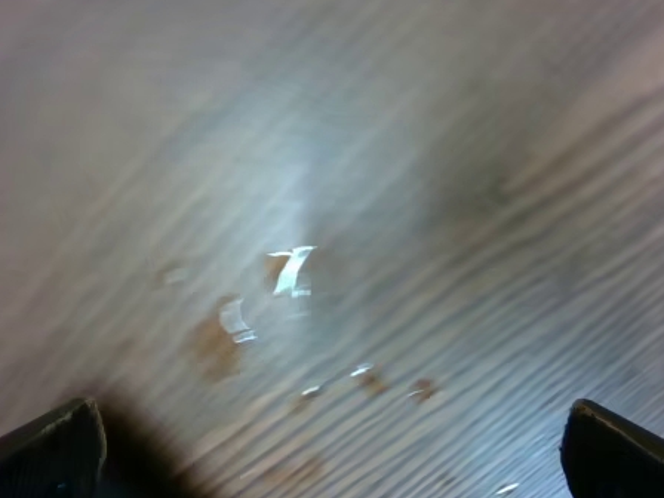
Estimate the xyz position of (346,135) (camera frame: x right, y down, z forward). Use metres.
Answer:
(0.006, -0.052, 0.220)

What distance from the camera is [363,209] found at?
0.733 feet

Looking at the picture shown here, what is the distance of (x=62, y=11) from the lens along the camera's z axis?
22.7cm

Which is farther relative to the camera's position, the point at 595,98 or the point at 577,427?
the point at 595,98

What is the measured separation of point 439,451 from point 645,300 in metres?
0.118

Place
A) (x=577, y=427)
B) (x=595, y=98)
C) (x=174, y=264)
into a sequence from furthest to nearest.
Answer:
(x=174, y=264) > (x=595, y=98) > (x=577, y=427)

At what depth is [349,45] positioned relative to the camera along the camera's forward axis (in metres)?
0.214

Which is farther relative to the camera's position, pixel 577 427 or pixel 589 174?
pixel 589 174

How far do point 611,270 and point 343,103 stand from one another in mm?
142

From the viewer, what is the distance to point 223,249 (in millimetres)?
234

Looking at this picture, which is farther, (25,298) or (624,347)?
(25,298)

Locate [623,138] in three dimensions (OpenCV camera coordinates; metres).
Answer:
(0.126, -0.048, 0.206)

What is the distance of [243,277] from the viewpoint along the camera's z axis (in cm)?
23.5

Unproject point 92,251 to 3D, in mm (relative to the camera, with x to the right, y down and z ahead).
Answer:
(-121, 1, 242)

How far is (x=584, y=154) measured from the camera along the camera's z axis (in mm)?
209

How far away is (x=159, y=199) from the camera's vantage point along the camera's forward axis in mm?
234

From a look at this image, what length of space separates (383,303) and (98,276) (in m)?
0.144

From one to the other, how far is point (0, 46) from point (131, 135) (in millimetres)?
79

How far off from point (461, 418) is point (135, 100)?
8.63 inches

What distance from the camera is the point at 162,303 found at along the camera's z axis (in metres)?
0.242

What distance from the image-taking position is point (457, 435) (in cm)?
23.3

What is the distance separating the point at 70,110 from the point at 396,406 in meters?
0.215

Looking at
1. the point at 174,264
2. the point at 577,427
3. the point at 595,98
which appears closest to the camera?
the point at 577,427
